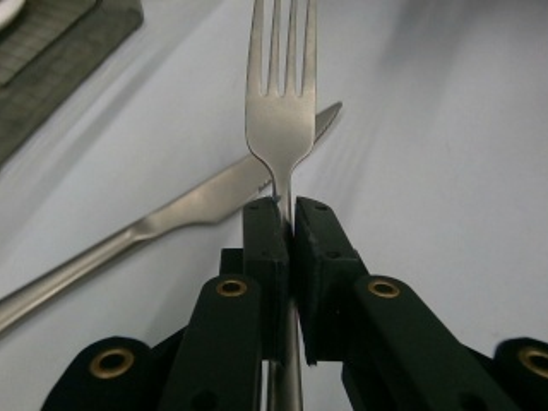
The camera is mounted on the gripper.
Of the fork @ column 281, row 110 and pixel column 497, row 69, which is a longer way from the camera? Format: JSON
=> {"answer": "pixel column 497, row 69"}
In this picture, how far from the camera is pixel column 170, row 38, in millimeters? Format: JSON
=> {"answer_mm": 232}
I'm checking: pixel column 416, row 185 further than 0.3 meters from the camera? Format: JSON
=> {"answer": false}
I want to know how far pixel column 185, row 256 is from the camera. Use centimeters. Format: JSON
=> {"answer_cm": 16}
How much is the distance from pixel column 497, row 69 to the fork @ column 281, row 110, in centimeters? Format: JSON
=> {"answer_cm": 20}
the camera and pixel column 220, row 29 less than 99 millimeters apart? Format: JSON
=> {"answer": false}
